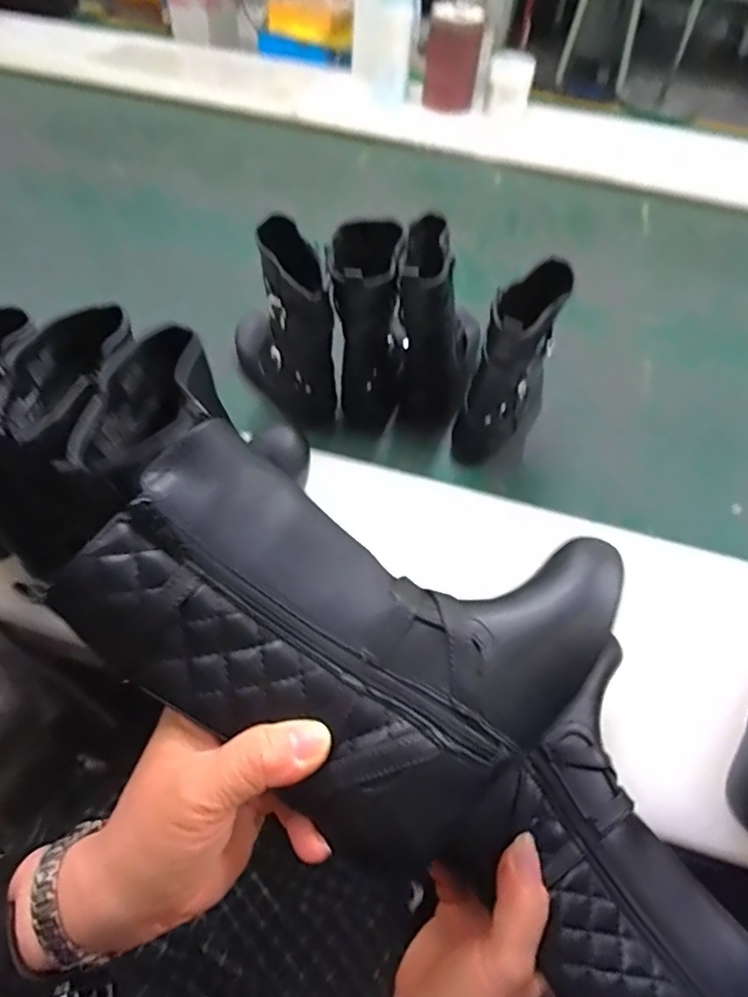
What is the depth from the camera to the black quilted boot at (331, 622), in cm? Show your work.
Edges: (58, 570), (549, 725)
Actual size across the line of sight ≈ 23.1 cm
Size in pixels = √((549 − 58)² + (725 − 570)²) = 515 px
Focal length ≈ 590 px
Depth = focal length × actual size / size in pixels = 590 × 23.1 / 515 = 26.5 cm
